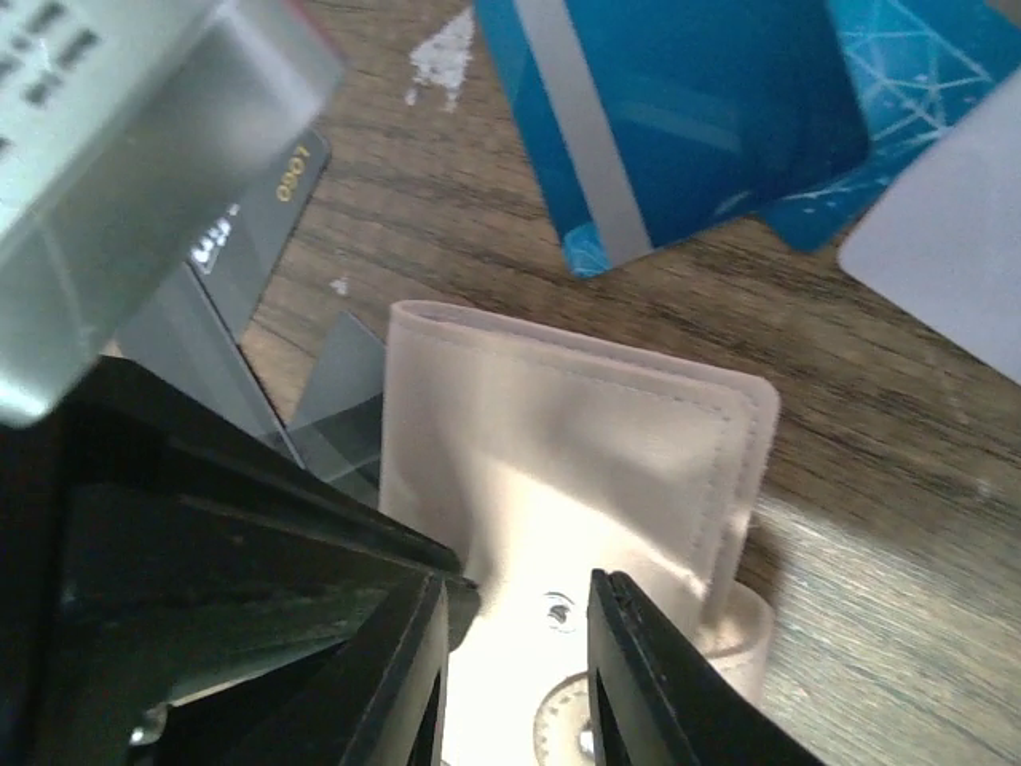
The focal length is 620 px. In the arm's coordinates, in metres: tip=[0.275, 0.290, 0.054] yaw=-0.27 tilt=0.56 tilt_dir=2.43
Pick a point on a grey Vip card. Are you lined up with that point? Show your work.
Grey Vip card: pixel (235, 256)
Going straight down, the gripper lands at: (579, 547)
Offset right in the picture ≈ -0.111 m
Offset up in the picture ≈ 0.051 m
Picture right, in the arm's axes = (cos(yaw), sin(yaw)) = (cos(-0.27), sin(-0.27)) = (0.964, -0.267)
Picture up, in the arm's axes = (-sin(yaw), cos(yaw)) = (0.267, 0.964)
Move = offset right × picture right + offset up × picture up = -0.111 × (0.964, -0.267) + 0.051 × (0.267, 0.964) = (-0.093, 0.079) m
New position = tip + move = (0.275, 0.290) + (-0.093, 0.079) = (0.182, 0.369) m
Distance to move = √((-0.093)² + 0.079²) = 0.122 m
Lined up (within 0.02 m)? 0.122 ≥ 0.02, so no
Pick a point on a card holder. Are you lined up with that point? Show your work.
Card holder: pixel (559, 455)
Going straight down, the gripper lands at: (579, 547)
Offset right in the picture ≈ -0.005 m
Offset up in the picture ≈ 0.016 m
Picture right, in the arm's axes = (cos(yaw), sin(yaw)) = (cos(-0.27), sin(-0.27)) = (0.964, -0.267)
Picture up, in the arm's axes = (-sin(yaw), cos(yaw)) = (0.267, 0.964)
Move = offset right × picture right + offset up × picture up = -0.005 × (0.964, -0.267) + 0.016 × (0.267, 0.964) = (-0.001, 0.017) m
New position = tip + move = (0.275, 0.290) + (-0.001, 0.017) = (0.274, 0.307) m
Distance to move = √((-0.001)² + 0.017²) = 0.017 m
Lined up (within 0.02 m)? 0.017 < 0.02, so yes
